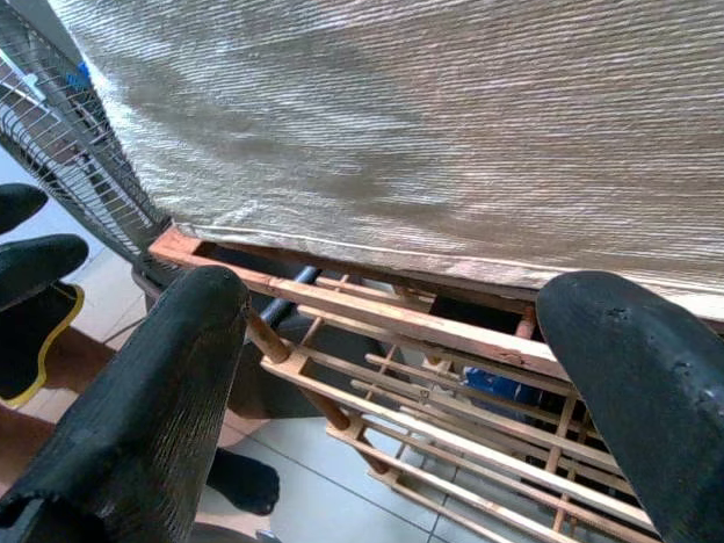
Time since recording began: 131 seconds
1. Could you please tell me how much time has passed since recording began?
131 seconds have passed since recording began.
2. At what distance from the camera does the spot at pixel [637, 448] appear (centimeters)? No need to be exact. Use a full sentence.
The camera is separated from the spot at pixel [637, 448] by 7 centimeters.
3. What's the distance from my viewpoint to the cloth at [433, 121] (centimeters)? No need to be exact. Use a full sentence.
The camera depth at the cloth at [433, 121] is 16 centimeters.
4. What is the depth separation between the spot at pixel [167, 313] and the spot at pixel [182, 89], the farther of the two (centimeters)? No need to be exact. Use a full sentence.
Taking the spot at pixel [167, 313] as the reference, the spot at pixel [182, 89] is farther away by 14 centimeters.
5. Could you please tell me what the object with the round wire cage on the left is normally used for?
Blowing air to cool people
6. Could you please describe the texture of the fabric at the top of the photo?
Fine ribbed lines
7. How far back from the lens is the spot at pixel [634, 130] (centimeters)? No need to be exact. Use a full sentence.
Relative to the camera, the spot at pixel [634, 130] sits at a depth of 13 centimeters.
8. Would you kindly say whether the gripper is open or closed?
Open
